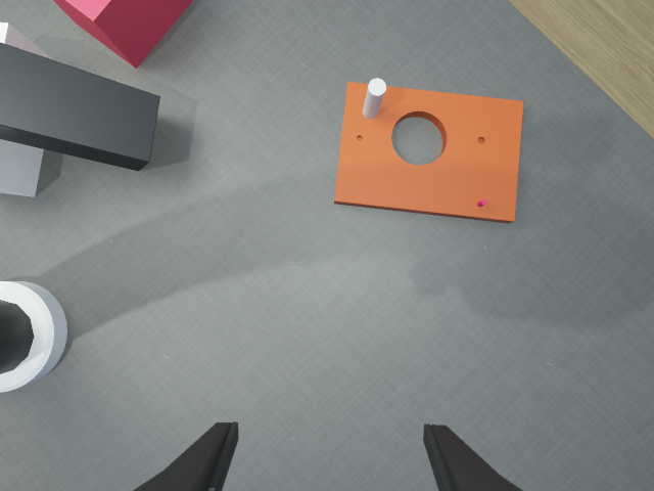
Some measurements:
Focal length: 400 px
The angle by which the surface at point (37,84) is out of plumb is 56°.
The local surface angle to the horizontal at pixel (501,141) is 0°.
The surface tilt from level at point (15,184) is 90°.
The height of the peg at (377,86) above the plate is 4.6 cm.
